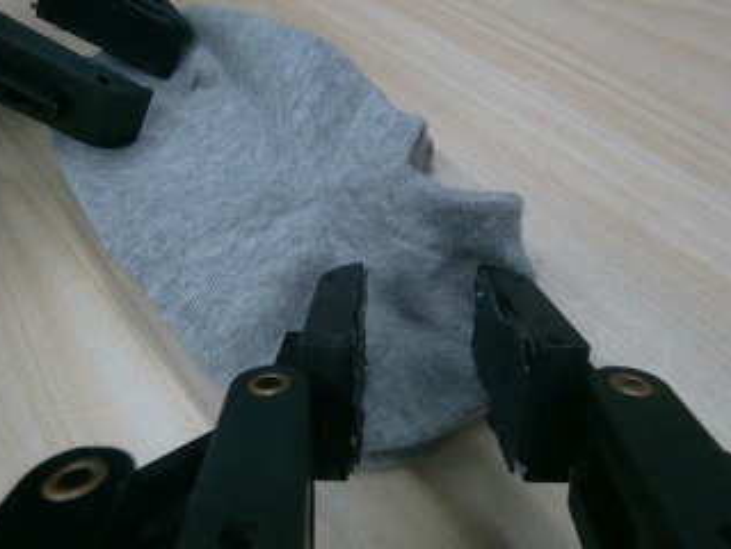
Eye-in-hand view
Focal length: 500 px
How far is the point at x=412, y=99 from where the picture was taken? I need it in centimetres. Roughly 15.6 centimetres from the viewpoint.
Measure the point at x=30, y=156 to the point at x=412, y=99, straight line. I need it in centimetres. Close to 13.2 centimetres.
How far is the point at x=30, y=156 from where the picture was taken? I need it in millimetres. The camera is 172 millimetres from the point at x=30, y=156.
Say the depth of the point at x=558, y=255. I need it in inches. 4.9 inches from the camera.
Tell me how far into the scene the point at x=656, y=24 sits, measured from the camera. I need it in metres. Roughly 0.155 metres.
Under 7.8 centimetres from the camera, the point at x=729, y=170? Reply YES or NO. NO
